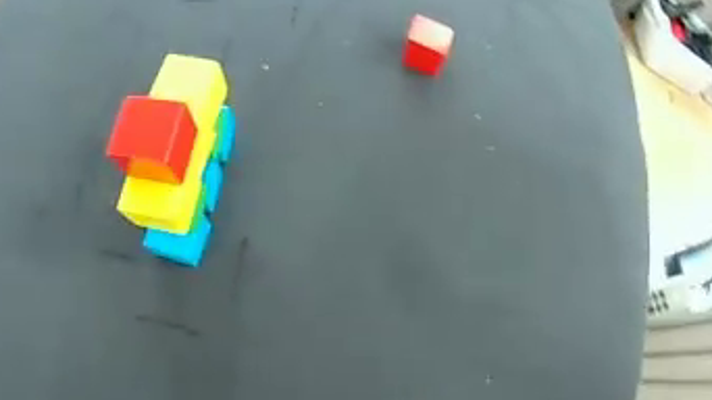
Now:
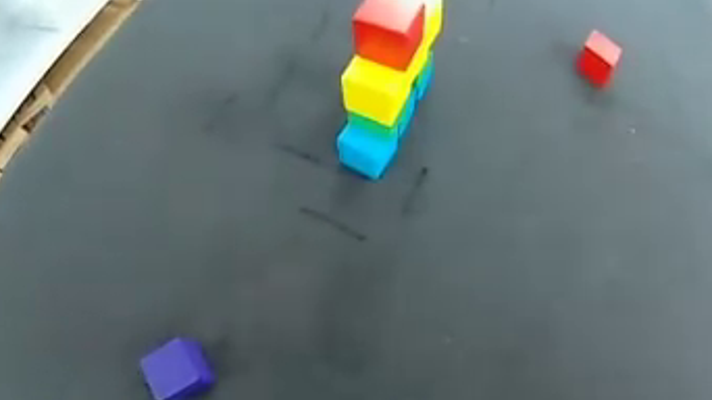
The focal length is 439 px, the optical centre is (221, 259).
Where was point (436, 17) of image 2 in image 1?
[216, 87]
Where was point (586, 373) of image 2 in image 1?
[458, 396]
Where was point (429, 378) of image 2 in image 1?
out of view
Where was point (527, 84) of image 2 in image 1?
[346, 102]
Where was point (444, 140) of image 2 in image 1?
[260, 200]
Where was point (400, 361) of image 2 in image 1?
out of view
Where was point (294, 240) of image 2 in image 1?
[134, 348]
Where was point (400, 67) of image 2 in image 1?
[176, 180]
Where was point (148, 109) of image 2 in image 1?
out of view
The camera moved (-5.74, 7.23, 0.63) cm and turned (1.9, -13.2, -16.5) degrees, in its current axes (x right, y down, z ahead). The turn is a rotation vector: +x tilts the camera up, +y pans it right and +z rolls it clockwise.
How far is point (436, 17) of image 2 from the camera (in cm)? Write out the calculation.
In image 1: (216, 87)
Lens distortion: too large to triangulate
Depth ≈ 21.6 cm
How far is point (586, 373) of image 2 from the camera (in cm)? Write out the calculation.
In image 1: (458, 396)
Lens distortion: too large to triangulate
Depth ≈ 19.9 cm
